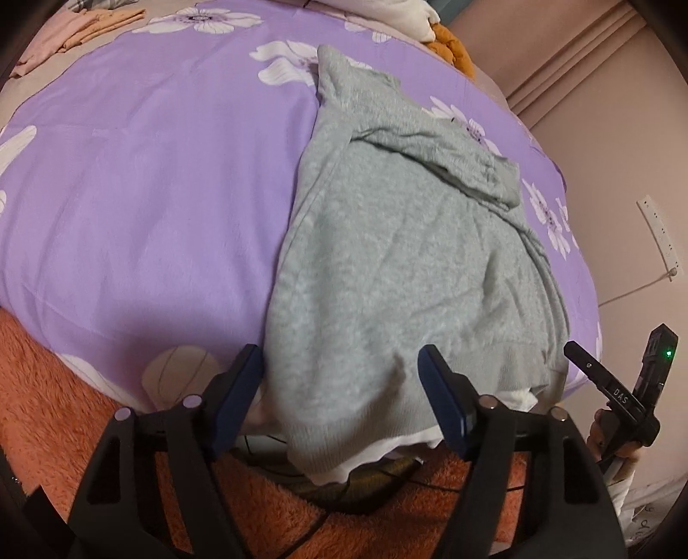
How far into the scene is the grey sweater at pixel <400, 267>, counting from the camera in meters? The depth is 0.161m.
Need depth of the surface at <345, 194> from the camera. In meters, please. Roughly 0.162m.
Give a pixel on a purple floral sheet, and its distance along the optical axis in meters. <151, 194>, 0.105m
Which lies at the greater depth: the surface at <292, 127> or the surface at <409, 306>? It would be the surface at <292, 127>.
